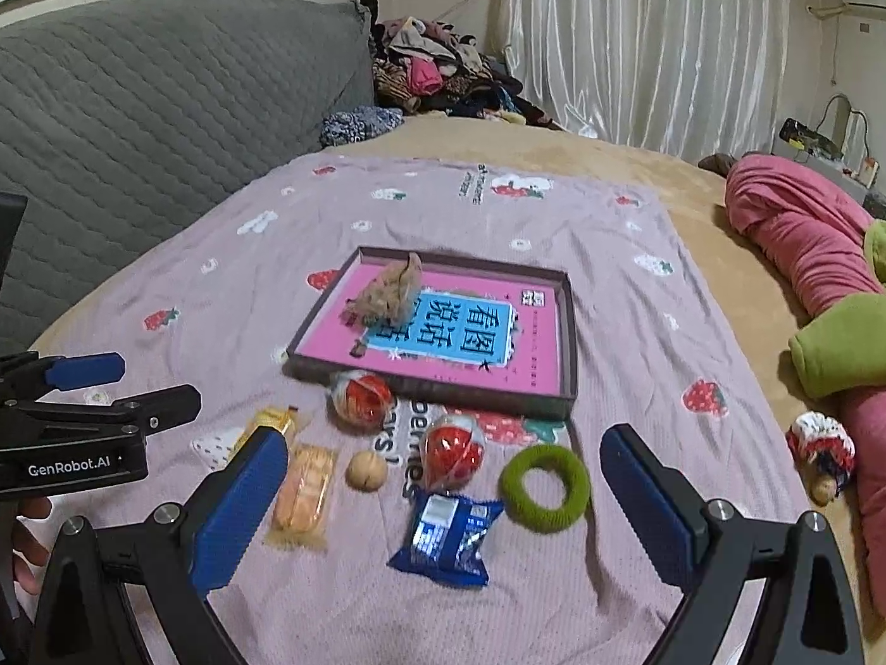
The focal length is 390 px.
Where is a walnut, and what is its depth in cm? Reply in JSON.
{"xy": [367, 469], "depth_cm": 29.4}
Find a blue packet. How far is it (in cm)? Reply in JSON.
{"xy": [446, 536], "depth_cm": 24.5}
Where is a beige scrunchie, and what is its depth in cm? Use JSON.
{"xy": [389, 287], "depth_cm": 45.8}
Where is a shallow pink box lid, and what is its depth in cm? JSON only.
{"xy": [567, 343], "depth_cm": 44.1}
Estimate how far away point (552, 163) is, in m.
1.08
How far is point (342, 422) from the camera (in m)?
0.36
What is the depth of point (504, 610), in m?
0.21
